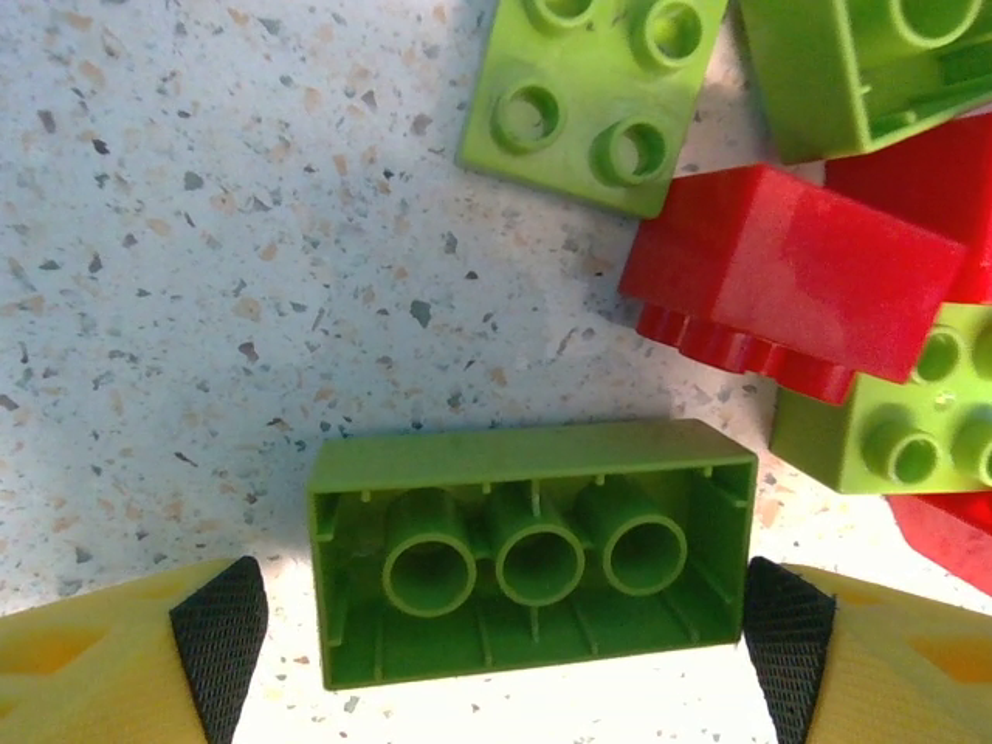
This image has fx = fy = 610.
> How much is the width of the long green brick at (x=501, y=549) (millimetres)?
35 mm.
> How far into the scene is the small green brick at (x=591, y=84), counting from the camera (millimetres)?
84 mm.
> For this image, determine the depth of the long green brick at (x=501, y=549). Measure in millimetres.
86 mm.
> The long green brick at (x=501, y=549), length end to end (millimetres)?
63 mm.
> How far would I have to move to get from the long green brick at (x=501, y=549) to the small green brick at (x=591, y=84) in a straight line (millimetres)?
67 mm.
